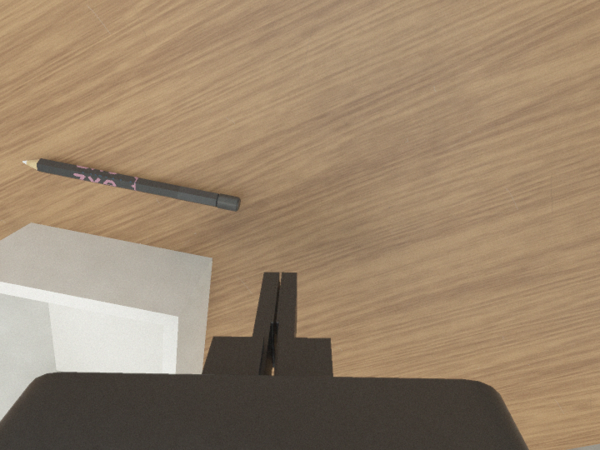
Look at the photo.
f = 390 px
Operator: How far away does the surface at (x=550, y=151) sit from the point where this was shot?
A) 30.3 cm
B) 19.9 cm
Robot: B
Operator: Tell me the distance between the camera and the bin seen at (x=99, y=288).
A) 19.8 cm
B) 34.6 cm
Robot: A
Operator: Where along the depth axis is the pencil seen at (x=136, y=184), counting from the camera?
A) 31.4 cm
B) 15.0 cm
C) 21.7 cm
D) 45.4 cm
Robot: C
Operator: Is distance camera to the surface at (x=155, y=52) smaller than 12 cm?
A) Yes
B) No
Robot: B
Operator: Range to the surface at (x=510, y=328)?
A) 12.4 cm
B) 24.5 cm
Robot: B
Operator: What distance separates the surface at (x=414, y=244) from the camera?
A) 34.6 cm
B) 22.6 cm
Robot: B
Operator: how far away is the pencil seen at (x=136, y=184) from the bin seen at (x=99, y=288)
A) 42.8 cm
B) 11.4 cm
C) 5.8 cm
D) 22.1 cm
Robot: C
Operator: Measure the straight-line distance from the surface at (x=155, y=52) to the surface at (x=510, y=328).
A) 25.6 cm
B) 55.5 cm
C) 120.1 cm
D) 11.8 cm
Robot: A
